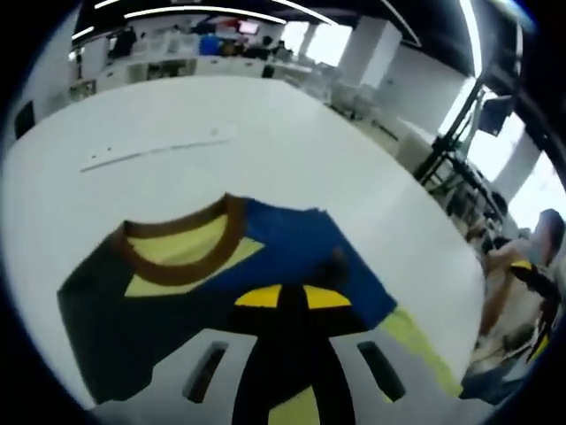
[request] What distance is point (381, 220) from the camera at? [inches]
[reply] 10.6
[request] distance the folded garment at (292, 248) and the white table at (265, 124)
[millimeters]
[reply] 294
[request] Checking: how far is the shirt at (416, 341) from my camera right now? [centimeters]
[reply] 14.1
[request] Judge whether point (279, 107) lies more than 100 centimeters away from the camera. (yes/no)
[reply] no
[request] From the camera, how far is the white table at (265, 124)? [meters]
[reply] 0.374
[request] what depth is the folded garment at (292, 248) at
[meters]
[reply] 0.187
